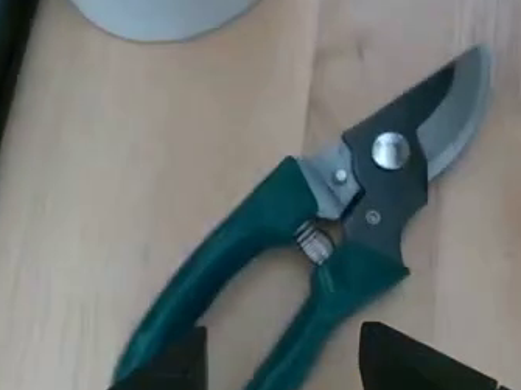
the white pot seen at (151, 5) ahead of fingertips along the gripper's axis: 9.2 centimeters.
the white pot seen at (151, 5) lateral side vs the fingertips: Left.
